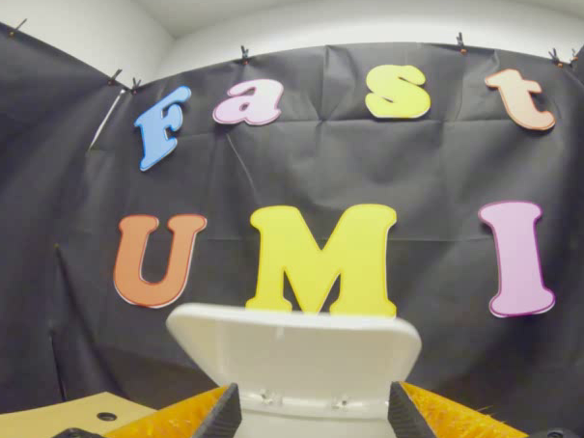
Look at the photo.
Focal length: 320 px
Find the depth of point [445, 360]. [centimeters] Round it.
54cm or so.
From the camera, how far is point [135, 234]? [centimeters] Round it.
88cm.
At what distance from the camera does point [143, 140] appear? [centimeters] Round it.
It's roughly 103cm from the lens.
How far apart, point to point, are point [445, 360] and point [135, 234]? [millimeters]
Roughly 936mm in a straight line.
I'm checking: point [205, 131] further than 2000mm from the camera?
no
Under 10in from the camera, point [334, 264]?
no
